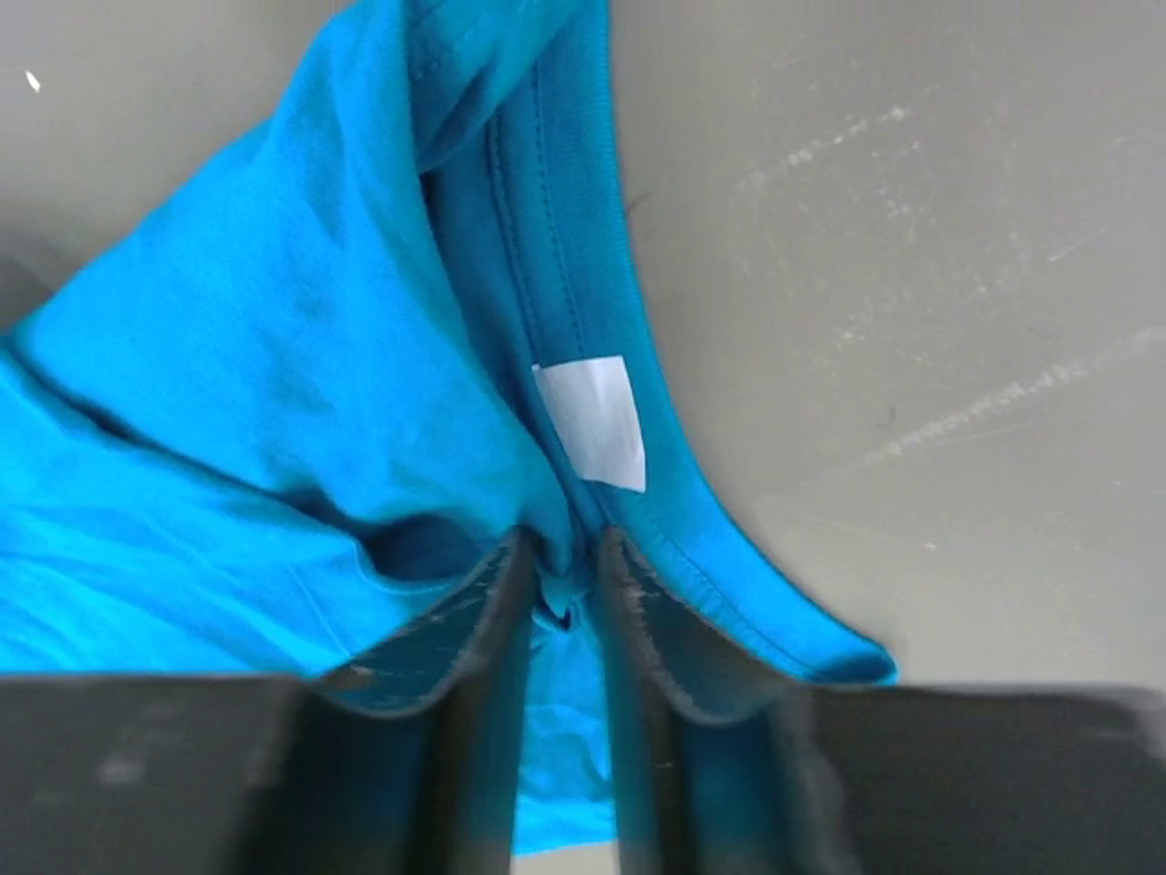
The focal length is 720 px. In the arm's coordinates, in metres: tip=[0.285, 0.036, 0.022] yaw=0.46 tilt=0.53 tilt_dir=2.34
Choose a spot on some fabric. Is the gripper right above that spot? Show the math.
Fabric: at (277, 423)
Spot straight below the gripper: (565, 540)
Error right in the picture: about -0.051 m
Error up in the picture: about 0.028 m
Picture right, in the arm's axes = (cos(yaw), sin(yaw)) = (cos(0.46), sin(0.46)) = (0.896, 0.444)
Picture up, in the arm's axes = (-sin(yaw), cos(yaw)) = (-0.444, 0.896)
Move = error right * picture right + error up * picture up = -0.051 * (0.896, 0.444) + 0.028 * (-0.444, 0.896) = (-0.058, 0.002) m
Goal = tip + move = (0.285, 0.036) + (-0.058, 0.002) = (0.227, 0.038) m
Distance to move = sqrt((-0.058)^2 + 0.002^2) = 0.058 m
Lined up (within 0.02 m)? 0.058 >= 0.02, so no
